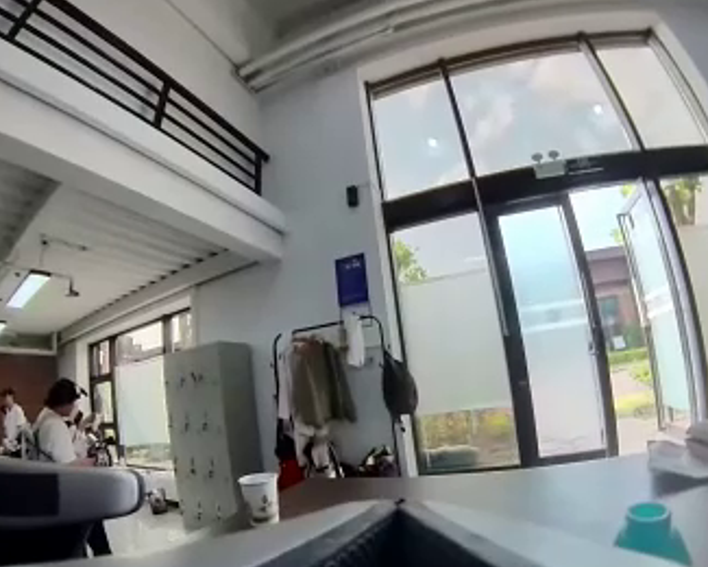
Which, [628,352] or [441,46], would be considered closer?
[628,352]

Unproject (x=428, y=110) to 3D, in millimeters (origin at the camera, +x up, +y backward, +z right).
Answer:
(1910, -3402, 757)

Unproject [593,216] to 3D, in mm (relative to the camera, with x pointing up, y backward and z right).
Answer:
(697, -2581, 2177)

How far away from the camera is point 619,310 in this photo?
7.754 feet

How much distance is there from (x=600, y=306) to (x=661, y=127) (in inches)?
76.22

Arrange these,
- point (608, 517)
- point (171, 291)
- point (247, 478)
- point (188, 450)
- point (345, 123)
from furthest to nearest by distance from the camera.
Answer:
point (171, 291) → point (345, 123) → point (188, 450) → point (247, 478) → point (608, 517)

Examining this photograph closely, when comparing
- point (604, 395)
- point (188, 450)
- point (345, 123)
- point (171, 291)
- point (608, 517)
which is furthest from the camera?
point (171, 291)

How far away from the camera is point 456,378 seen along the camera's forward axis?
264.3 cm

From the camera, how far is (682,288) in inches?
75.10

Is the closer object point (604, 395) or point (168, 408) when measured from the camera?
point (604, 395)

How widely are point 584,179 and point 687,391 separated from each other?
6.720 feet

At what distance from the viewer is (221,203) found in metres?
2.73

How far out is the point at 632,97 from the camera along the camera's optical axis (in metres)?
2.47

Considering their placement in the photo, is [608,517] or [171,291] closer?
[608,517]

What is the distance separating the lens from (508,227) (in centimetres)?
275.2

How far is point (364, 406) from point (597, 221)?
270.5 cm

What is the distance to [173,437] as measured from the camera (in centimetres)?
300.9

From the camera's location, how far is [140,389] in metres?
4.45

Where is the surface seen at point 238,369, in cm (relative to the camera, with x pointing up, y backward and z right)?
(-80.7, -306.7, -114.0)

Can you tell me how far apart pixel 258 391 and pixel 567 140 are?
12.670 feet

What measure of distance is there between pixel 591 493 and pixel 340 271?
270.1 cm

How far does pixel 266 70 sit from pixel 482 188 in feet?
9.67

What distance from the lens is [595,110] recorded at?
2.60 metres
